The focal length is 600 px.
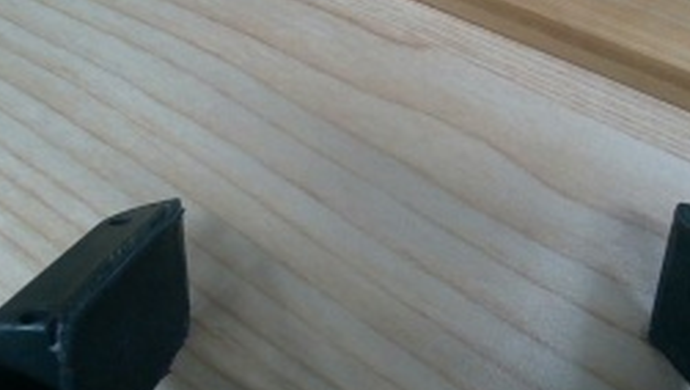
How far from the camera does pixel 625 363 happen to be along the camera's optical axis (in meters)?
0.096

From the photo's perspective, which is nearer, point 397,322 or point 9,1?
point 397,322

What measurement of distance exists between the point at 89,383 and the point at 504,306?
6.6 centimetres

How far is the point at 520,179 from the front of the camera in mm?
114

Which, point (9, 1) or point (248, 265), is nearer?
point (248, 265)

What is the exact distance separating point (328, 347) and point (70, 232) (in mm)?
53

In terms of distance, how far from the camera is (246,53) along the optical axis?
13.1 cm

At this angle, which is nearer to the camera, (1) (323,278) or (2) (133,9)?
(1) (323,278)

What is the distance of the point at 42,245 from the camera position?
110 millimetres

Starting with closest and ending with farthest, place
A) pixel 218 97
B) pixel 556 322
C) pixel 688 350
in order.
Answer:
1. pixel 688 350
2. pixel 556 322
3. pixel 218 97

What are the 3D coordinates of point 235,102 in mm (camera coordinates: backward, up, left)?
(-125, 19, 23)

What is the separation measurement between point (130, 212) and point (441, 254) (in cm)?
5.3

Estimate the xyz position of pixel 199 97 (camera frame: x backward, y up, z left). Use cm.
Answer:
(-12.6, 2.0, 3.0)

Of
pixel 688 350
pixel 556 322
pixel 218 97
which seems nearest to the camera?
pixel 688 350

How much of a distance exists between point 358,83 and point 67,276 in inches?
2.93

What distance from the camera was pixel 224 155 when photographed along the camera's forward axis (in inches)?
4.67

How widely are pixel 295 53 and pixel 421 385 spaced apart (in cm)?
7.4

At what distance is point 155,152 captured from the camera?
0.119 metres

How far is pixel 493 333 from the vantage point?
0.100m

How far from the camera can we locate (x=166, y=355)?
0.287 ft

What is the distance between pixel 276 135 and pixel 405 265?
3.7 centimetres

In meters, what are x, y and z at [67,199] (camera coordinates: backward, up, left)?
(-0.115, -0.001, 0.053)

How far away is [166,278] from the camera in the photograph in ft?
0.276
